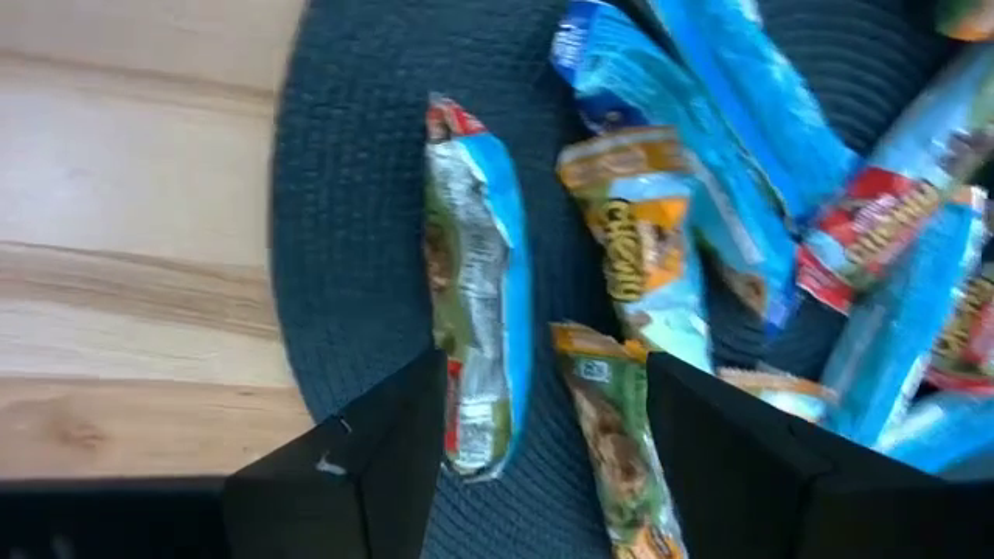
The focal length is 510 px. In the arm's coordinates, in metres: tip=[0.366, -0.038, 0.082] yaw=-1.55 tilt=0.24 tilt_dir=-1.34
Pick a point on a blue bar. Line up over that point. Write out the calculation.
Blue bar: at (474, 295)
Going straight down, the gripper lands at: (501, 304)
Gap right in the picture ~ -0.008 m
Gap up in the picture ~ 0.002 m
Picture right, in the arm's axes = (cos(yaw), sin(yaw)) = (cos(-1.55), sin(-1.55)) = (0.021, -1.000)
Picture up, in the arm's axes = (-sin(yaw), cos(yaw)) = (1.000, 0.021)
Move = gap right * picture right + gap up * picture up = -0.008 * (0.021, -1.000) + 0.002 * (1.000, 0.021) = (0.002, 0.008) m
New position = tip + move = (0.366, -0.038) + (0.002, 0.008) = (0.368, -0.030) m
Length of the move = sqrt(0.002**2 + 0.008**2) = 0.008 m
Lined up before the move (within 0.02 m)? 0.008 < 0.02, so yes
